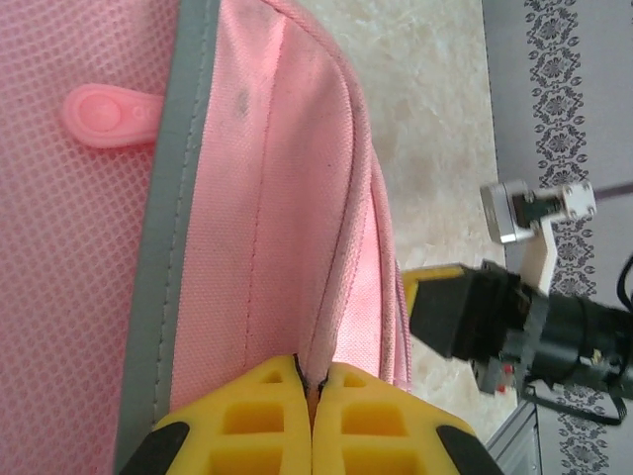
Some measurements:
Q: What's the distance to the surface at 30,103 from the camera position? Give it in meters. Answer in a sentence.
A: Looking through the camera, the surface at 30,103 is about 0.093 meters away.
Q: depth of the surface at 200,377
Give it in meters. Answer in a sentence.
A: From the viewpoint of this photo, the surface at 200,377 is 0.091 meters away.
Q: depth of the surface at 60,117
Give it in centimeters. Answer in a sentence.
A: Along the camera's viewing axis, the surface at 60,117 is 9.5 centimeters out.
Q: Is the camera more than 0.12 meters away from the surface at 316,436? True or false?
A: False.
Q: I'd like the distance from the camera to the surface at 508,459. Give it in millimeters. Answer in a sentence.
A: The surface at 508,459 lies at roughly 634 millimeters from the camera.
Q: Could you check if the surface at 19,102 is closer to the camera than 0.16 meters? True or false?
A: True.
